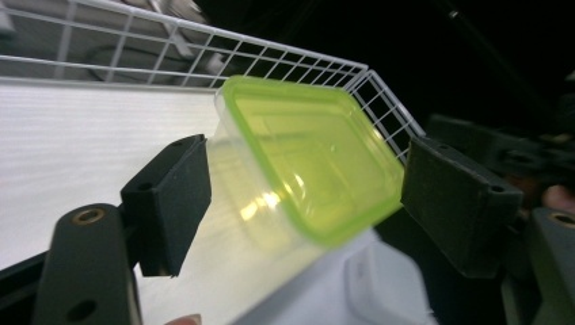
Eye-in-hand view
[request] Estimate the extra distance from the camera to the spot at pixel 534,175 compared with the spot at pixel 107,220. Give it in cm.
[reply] 15.3 cm
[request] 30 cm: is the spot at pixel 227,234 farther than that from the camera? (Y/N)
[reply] N
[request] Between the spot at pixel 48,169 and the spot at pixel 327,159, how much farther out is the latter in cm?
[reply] 7.7 cm
